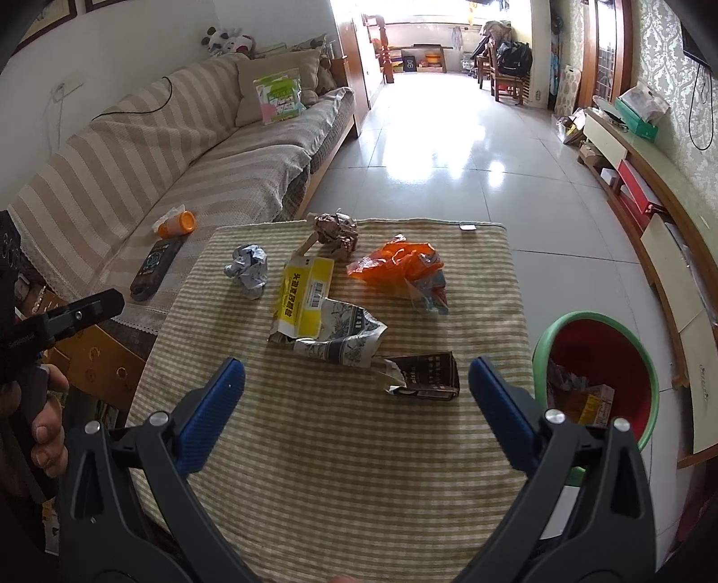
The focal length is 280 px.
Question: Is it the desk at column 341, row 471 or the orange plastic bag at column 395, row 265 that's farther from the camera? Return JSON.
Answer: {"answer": "orange plastic bag"}

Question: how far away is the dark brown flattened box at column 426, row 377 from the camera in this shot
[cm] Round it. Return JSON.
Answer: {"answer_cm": 26}

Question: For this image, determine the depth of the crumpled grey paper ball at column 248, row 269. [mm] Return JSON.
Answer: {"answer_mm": 368}

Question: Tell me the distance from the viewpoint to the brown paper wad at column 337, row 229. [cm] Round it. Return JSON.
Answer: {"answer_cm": 37}

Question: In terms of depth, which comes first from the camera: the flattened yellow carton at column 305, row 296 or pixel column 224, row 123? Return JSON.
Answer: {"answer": "flattened yellow carton at column 305, row 296"}

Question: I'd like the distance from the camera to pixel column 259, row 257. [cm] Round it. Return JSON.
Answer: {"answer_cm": 38}

